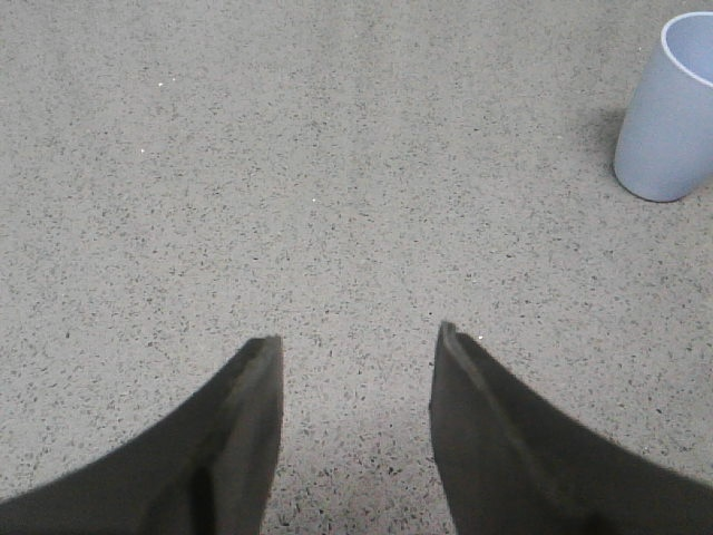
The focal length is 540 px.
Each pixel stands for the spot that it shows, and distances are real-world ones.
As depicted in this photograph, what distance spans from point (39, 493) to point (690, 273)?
38.1cm

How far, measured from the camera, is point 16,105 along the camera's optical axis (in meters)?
0.431

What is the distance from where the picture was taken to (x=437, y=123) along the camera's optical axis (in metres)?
0.429

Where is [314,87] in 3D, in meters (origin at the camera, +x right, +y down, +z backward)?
(-0.035, -0.128, -0.451)

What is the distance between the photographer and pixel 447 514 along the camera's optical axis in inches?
10.56

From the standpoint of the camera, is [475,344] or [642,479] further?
[475,344]

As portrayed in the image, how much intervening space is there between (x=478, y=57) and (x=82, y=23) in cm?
35.4

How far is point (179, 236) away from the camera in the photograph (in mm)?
361

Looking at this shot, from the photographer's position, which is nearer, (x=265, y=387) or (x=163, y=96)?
(x=265, y=387)

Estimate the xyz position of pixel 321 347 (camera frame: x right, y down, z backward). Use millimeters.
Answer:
(-21, 61, -317)

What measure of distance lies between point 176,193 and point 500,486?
34.3cm

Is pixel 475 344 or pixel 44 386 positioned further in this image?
pixel 44 386

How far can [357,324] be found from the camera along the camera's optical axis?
1.069ft

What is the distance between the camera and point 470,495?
0.307ft

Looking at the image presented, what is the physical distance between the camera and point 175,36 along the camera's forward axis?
487 mm

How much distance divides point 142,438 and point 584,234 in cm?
34.5

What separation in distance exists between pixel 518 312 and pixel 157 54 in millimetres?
366

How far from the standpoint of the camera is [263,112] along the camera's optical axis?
433mm

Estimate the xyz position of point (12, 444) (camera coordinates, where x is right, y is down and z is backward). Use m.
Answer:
(-0.177, 0.104, -0.283)

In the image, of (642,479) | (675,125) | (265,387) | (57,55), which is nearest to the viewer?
(642,479)

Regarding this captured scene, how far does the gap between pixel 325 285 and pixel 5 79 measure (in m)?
0.330

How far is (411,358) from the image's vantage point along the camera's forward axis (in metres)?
0.314

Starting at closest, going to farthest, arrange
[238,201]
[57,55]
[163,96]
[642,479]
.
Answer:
1. [642,479]
2. [238,201]
3. [163,96]
4. [57,55]
